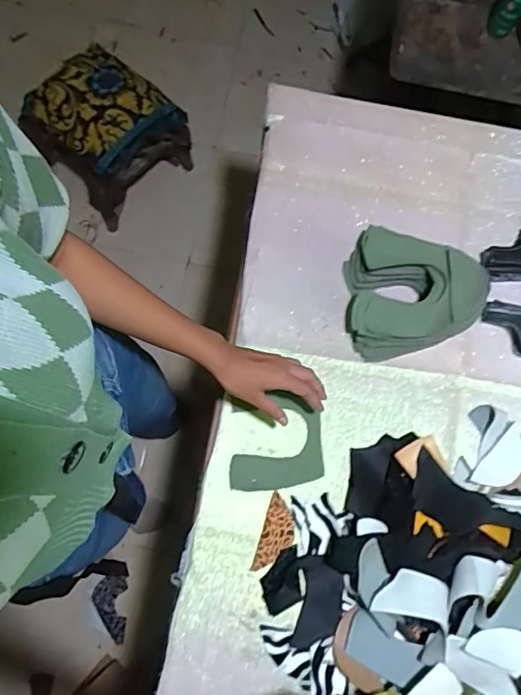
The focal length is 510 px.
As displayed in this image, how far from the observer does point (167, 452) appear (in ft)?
4.530

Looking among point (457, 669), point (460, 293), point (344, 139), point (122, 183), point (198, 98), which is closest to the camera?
point (457, 669)

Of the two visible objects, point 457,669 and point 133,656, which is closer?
point 457,669

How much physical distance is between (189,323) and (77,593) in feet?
3.463

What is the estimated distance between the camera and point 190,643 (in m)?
0.618

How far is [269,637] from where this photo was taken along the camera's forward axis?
621 millimetres

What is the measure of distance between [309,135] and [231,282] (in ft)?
2.419

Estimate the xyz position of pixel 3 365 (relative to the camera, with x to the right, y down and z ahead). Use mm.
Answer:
(-136, 9, 269)

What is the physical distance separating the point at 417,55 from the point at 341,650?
0.930m

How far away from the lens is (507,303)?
748mm

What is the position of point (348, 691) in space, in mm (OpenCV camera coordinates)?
(105, 412, 611)

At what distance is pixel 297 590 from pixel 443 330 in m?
0.382

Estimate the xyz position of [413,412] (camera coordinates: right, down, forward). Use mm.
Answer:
(213, 91, 710)

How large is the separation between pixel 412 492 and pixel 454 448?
0.101 m

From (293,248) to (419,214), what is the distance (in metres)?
0.206

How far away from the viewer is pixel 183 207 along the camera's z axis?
5.348 ft

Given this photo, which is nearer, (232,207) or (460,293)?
(460,293)

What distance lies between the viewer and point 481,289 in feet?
2.196

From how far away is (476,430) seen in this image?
27.64 inches

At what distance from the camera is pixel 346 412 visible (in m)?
0.708

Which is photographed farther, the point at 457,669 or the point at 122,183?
the point at 122,183

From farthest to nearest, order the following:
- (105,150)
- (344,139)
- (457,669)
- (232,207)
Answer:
(232,207), (105,150), (344,139), (457,669)

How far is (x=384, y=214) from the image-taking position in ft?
2.573
